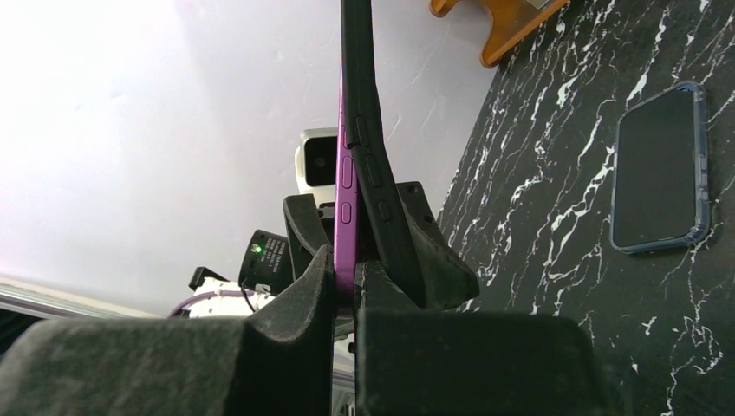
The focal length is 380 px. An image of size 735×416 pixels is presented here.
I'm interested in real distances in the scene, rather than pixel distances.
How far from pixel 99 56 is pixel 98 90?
6.1 centimetres

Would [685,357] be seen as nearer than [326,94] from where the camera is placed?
Yes

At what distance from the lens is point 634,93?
15.17 inches

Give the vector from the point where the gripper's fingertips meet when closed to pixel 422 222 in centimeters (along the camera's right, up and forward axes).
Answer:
(4.6, 1.0, 11.6)

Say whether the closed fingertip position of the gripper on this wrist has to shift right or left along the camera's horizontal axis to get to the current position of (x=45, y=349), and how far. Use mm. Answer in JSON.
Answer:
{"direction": "left", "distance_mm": 20}

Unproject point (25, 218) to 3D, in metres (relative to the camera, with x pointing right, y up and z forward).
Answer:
(-0.671, -0.014, 0.727)

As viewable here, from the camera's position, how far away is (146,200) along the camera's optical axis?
29.53 inches

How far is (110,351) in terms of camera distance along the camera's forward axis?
32mm

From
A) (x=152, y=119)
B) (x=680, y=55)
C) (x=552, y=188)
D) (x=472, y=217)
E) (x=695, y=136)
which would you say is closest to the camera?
(x=695, y=136)

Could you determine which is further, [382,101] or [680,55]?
[382,101]

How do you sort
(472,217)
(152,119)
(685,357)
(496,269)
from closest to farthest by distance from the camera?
(685,357), (496,269), (472,217), (152,119)

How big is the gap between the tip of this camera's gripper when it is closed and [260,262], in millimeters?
201

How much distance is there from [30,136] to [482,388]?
94.8 cm

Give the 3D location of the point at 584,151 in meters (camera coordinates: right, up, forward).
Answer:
(0.249, 0.070, 0.428)

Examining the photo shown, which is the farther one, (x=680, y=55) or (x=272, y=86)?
(x=272, y=86)

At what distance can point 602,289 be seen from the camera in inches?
13.54

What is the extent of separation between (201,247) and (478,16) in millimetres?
745

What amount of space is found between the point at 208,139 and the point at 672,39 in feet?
2.380

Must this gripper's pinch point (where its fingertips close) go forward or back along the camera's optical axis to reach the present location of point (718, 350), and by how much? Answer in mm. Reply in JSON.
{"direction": "forward", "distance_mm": 96}

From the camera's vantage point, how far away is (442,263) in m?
0.217

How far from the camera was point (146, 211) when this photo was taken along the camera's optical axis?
2.472ft

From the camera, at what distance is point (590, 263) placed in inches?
14.51

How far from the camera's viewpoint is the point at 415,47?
2.511 feet

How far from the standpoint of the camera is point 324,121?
0.767 m

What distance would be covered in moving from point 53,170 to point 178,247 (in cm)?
27.2

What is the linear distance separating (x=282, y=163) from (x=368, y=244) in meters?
0.673

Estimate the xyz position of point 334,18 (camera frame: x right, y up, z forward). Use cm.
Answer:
(-6.5, 38.1, 73.6)
